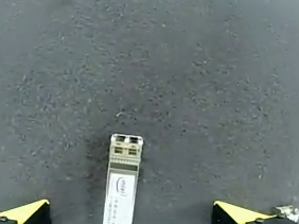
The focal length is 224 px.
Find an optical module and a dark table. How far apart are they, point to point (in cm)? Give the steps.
Optical module: pixel (121, 190), depth ≈ 9.5 cm
Dark table: pixel (99, 22), depth ≈ 10.6 cm
Difference in the image plane ≈ 8.2 cm
Depth difference = 10.6 − 9.5 = 1.1 cm
Straight-line distance = √(difference in the image plane² + depth difference²) = √(8.2² + 1.1²) = 8.3 cm
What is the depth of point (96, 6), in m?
0.11
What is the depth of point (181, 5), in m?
0.11
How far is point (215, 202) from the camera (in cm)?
9.9
